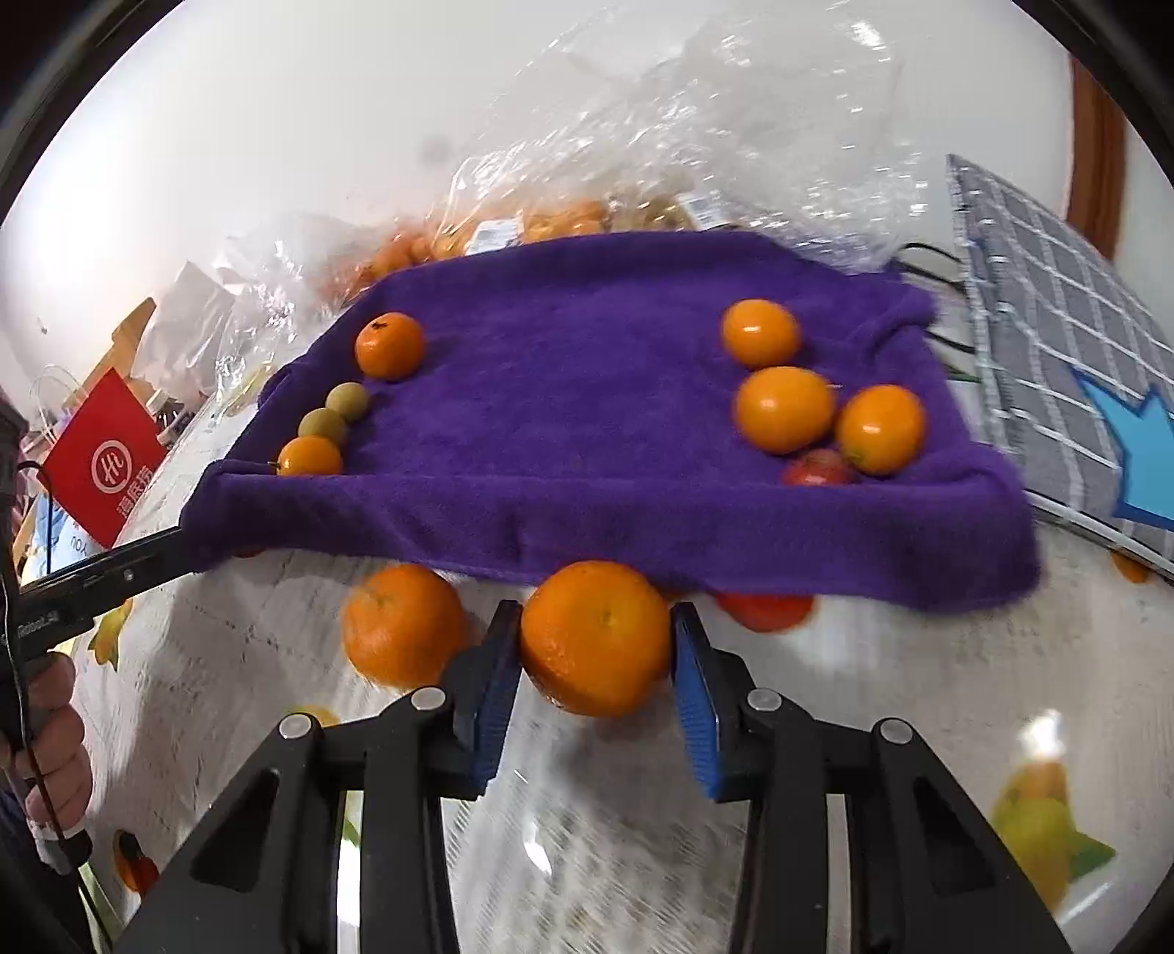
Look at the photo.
Pick the item nearer the photo's left edge: the big orange @ (596, 637) or the red fruit @ (819, 466)?
The big orange.
If a scanner read the photo column by column starting from the left, which would it reach first: the red fruit @ (819, 466) or the big orange @ (596, 637)?
The big orange.
